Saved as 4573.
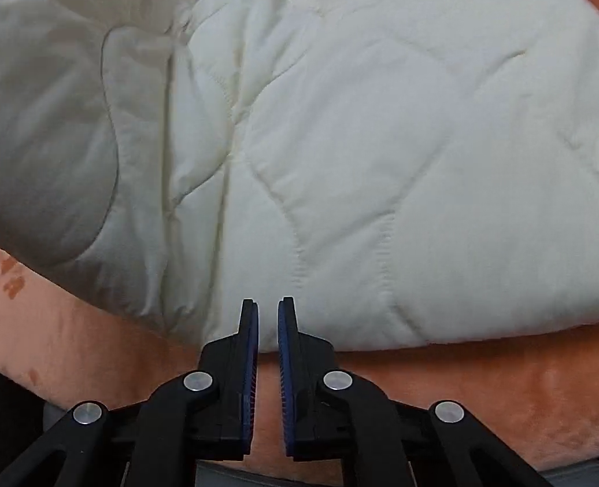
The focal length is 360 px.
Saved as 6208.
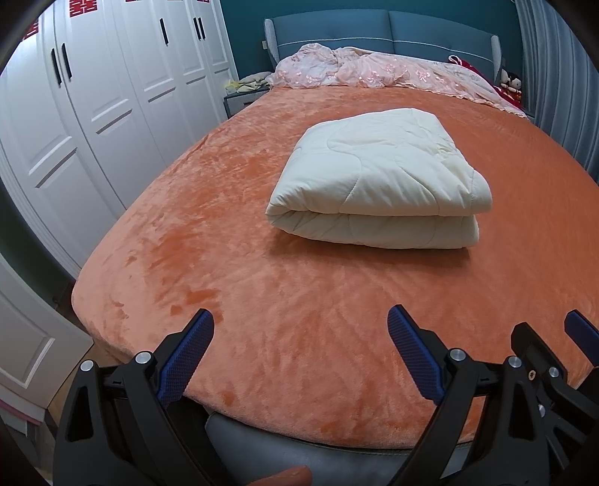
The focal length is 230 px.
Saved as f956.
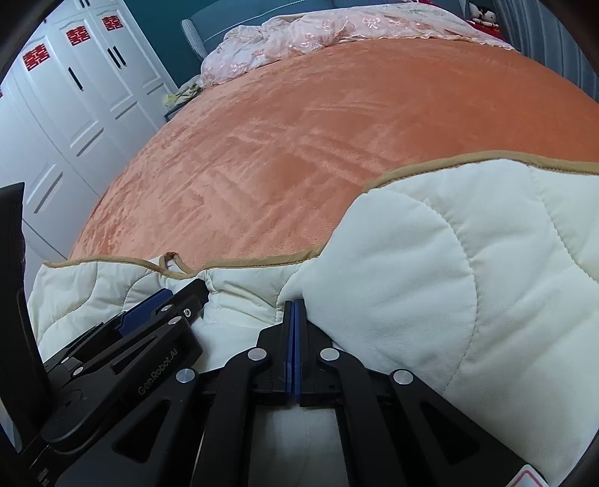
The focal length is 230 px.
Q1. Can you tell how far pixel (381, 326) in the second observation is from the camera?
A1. 20.9 centimeters.

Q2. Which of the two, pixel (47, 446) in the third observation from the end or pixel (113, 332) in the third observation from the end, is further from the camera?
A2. Pixel (113, 332) in the third observation from the end.

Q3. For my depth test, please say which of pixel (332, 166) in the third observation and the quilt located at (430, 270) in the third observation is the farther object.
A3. Pixel (332, 166) in the third observation.

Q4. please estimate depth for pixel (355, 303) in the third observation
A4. 9.2 centimeters.

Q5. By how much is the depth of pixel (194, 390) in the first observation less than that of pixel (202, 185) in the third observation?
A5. 17.2 centimeters.

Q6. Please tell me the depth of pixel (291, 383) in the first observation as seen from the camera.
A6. 8.2 centimeters.

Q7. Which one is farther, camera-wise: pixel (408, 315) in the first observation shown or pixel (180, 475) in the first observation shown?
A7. Pixel (408, 315) in the first observation shown.

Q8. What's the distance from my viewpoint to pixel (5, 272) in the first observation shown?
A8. 28.5 centimeters.

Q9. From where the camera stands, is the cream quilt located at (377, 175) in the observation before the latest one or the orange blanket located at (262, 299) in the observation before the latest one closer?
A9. The cream quilt.

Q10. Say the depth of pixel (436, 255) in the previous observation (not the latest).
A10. 25.5 centimeters.

